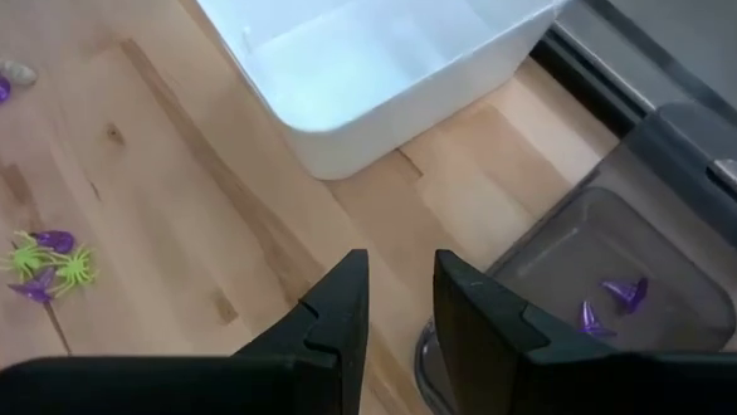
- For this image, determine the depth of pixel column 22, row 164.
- Pixel column 22, row 164 sits about 10.5 inches away.
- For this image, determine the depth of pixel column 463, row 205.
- Pixel column 463, row 205 sits about 10.3 inches away.
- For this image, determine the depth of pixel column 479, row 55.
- Pixel column 479, row 55 sits about 8.5 inches away.
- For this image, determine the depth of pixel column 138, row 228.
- Pixel column 138, row 228 sits about 10.0 inches away.
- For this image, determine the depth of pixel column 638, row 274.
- Pixel column 638, row 274 sits about 9.8 inches away.
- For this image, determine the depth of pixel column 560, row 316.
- Pixel column 560, row 316 sits about 9.4 inches away.
